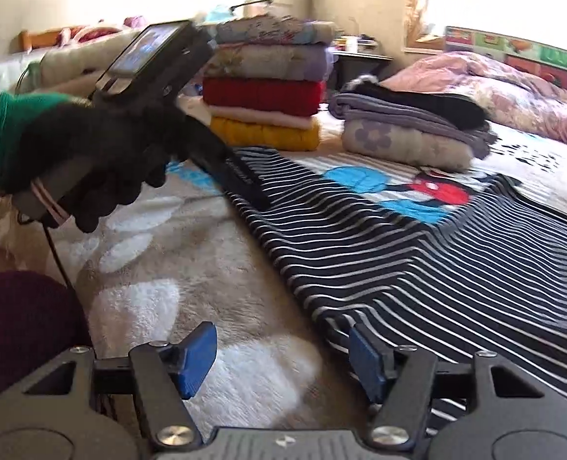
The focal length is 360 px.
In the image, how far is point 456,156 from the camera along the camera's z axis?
0.502 metres

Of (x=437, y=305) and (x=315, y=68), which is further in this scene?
(x=315, y=68)

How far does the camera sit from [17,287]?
0.222 m

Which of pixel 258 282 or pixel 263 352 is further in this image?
pixel 258 282

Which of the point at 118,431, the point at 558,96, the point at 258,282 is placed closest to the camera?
the point at 118,431

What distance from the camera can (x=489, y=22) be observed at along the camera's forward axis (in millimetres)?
1454

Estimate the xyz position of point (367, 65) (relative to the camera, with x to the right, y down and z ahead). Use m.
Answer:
(0.492, -0.972, 1.954)

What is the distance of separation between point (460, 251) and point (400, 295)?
9.2cm

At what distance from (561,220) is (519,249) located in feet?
0.473

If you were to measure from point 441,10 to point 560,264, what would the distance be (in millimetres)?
1968

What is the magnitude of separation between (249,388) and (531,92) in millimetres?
1676

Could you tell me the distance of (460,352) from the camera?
0.176 metres

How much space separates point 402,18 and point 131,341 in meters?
2.160

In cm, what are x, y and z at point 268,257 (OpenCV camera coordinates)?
(-1.1, 2.0, 26.7)

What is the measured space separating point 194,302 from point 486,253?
0.232 metres

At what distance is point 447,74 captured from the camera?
144.2 cm

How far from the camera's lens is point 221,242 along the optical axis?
29.3 centimetres

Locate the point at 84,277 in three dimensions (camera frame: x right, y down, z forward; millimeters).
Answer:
(-155, 36, 254)

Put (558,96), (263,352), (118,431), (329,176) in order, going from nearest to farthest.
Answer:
(118,431)
(263,352)
(329,176)
(558,96)

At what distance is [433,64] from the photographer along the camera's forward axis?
152.4 cm

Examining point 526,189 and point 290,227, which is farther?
point 526,189

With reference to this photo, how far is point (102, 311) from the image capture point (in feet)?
0.728

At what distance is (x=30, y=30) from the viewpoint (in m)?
1.179
